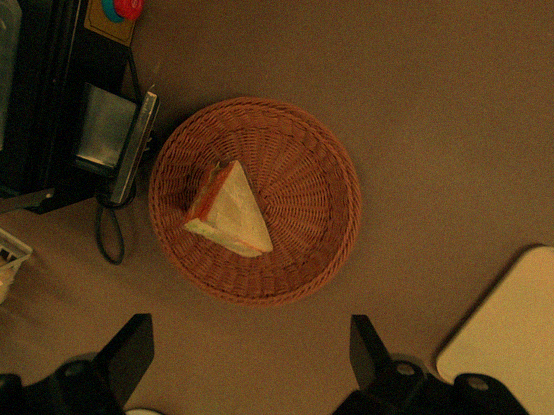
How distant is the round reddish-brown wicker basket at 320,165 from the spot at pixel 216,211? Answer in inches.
~6.6 inches
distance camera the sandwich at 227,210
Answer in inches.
~16.3 inches
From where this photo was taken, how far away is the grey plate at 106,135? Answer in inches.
~17.8 inches
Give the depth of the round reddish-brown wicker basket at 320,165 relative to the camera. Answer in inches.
~18.7 inches
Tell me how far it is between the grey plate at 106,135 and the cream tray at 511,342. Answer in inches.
~26.7 inches
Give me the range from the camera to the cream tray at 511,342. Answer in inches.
~20.7 inches
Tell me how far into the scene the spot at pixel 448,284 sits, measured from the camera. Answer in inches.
~20.3 inches
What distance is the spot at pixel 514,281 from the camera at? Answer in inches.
~19.7 inches
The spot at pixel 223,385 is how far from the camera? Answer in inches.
~23.7 inches
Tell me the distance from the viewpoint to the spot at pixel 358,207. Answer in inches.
~17.3 inches
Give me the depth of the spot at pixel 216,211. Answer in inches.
~15.5 inches
